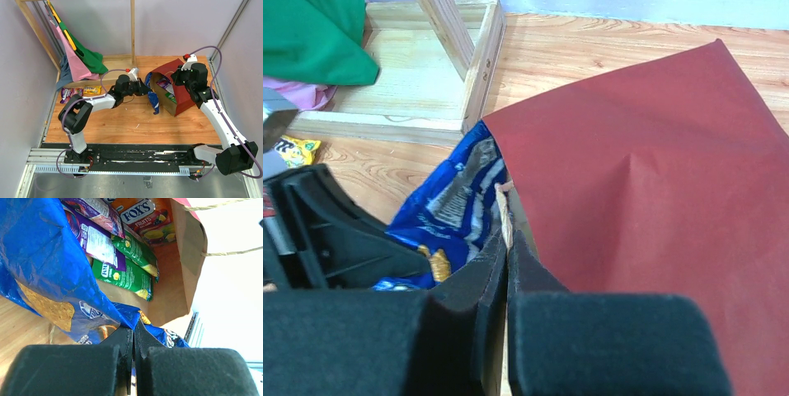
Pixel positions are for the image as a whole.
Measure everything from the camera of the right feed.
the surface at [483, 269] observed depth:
9 cm
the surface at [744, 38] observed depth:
45 cm
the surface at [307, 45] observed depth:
49 cm
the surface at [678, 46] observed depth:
46 cm
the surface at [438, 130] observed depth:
44 cm
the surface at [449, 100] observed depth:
51 cm
